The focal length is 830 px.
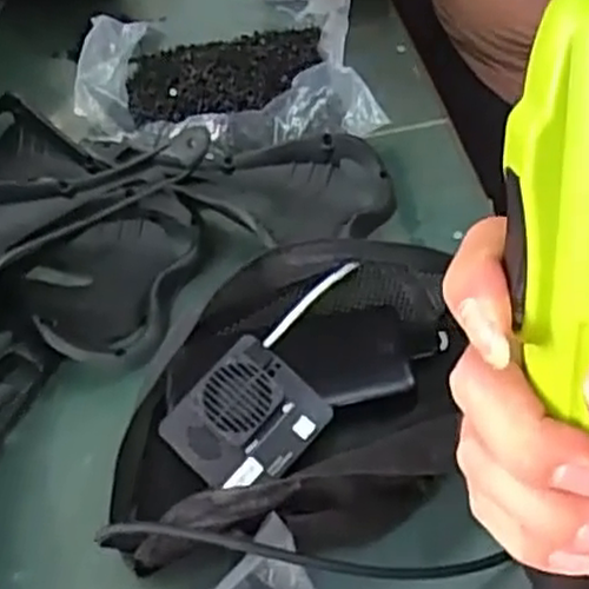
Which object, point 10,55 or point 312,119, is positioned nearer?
point 312,119

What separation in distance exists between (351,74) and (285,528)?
0.405 metres

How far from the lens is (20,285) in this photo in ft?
2.084

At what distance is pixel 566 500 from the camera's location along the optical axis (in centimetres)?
25.1

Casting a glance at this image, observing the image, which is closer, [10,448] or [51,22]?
[10,448]

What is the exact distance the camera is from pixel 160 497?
506mm

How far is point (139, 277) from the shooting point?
2.104 feet

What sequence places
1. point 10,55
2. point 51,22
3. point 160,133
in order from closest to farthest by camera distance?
point 160,133
point 10,55
point 51,22

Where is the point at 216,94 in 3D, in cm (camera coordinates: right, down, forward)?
(-6.8, -17.6, 72.4)

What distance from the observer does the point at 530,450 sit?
244 mm

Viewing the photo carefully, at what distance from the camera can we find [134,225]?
644mm

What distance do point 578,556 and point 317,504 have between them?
0.720 feet

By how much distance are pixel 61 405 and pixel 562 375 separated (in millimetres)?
417

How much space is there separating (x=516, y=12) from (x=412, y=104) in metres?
0.186

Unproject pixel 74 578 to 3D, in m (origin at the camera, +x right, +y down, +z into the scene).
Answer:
(-0.123, 0.160, 0.494)

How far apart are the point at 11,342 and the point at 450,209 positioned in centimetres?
34.5

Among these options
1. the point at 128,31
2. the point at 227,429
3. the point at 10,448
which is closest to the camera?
the point at 227,429

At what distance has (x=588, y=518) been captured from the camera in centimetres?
25.1

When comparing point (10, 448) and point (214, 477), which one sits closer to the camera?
point (214, 477)

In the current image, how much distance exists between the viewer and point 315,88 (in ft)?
2.299

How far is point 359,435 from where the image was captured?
0.522 m

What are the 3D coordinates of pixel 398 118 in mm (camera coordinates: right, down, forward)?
(91, -154, 715)

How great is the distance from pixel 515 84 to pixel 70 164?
1.604ft
